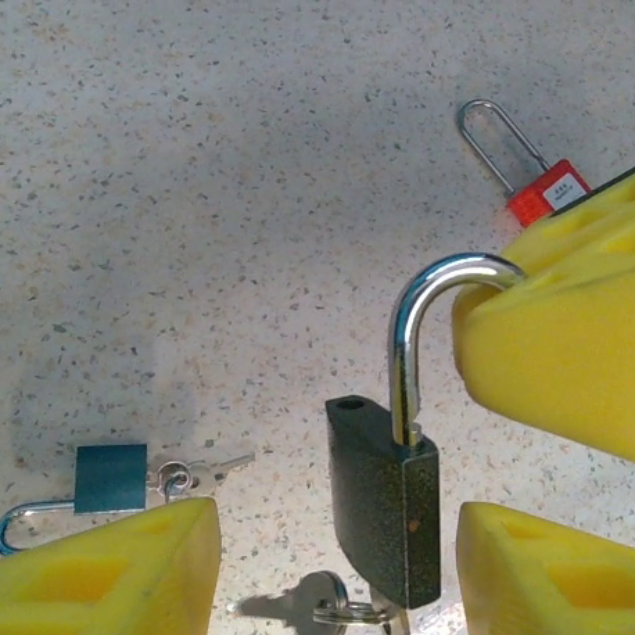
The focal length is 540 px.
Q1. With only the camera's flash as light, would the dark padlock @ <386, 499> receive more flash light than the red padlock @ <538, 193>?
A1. Yes

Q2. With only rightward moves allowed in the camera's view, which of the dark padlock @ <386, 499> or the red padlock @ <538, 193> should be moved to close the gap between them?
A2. The dark padlock

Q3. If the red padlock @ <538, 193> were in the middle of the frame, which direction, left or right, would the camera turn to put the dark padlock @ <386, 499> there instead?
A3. Left

